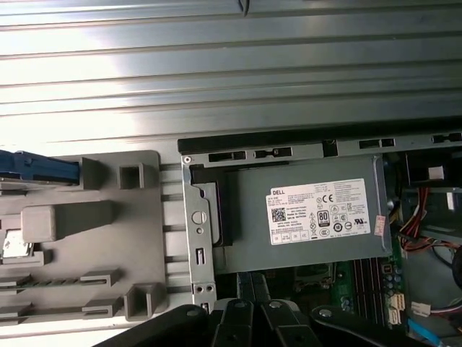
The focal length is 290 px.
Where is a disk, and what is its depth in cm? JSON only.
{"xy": [35, 168], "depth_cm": 25.1}
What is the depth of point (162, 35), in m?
0.379
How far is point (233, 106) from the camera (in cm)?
37.8
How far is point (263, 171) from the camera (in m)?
0.217
